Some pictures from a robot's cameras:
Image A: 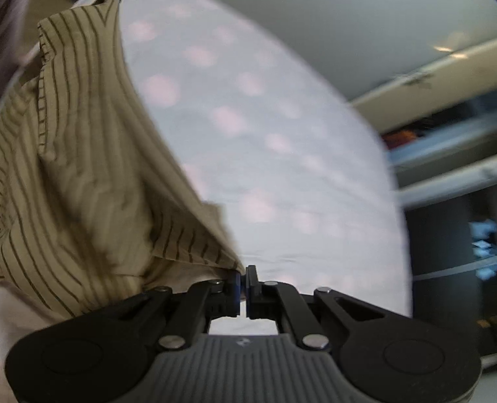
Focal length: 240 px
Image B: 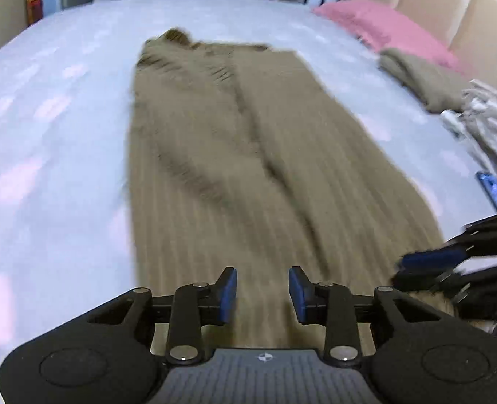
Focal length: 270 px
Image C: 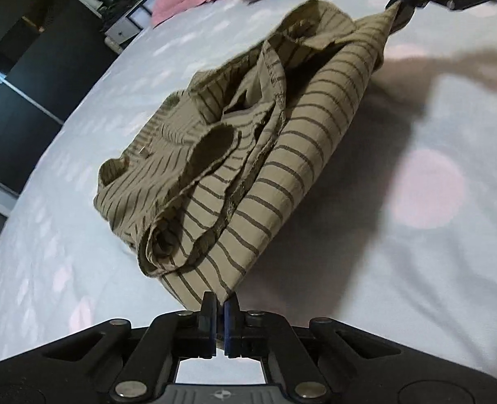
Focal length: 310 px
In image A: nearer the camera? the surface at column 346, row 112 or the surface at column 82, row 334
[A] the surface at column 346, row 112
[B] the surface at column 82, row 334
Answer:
B
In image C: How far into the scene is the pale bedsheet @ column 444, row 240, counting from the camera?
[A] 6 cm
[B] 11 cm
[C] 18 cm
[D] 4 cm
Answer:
C
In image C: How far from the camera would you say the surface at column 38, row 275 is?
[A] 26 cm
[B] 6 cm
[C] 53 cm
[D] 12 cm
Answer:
C
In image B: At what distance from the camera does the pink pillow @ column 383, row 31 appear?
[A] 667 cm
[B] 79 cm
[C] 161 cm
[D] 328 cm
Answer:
B
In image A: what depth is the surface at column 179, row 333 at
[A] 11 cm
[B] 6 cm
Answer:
B
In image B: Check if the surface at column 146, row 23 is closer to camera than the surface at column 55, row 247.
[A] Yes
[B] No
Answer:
B
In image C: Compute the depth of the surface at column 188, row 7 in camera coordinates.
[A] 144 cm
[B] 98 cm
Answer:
B
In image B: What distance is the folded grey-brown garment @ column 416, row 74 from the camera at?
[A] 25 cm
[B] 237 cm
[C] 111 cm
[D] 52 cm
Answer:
D
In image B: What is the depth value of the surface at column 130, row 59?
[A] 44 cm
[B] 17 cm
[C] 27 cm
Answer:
A
